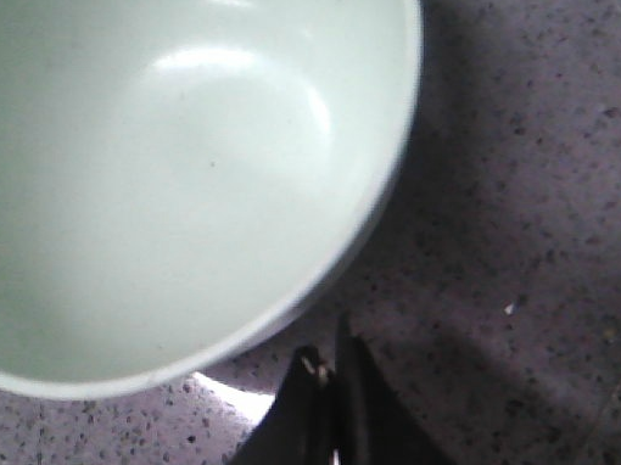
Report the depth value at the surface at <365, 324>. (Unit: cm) Looks like 15.8 cm.
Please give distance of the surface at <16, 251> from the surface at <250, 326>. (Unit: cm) Estimated: 9.0 cm.
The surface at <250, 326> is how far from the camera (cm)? Approximately 10.3 cm.
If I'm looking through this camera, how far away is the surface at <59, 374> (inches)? I'd say 4.6 in.
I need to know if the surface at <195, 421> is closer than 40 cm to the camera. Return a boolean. true
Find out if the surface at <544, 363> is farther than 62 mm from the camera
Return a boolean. true
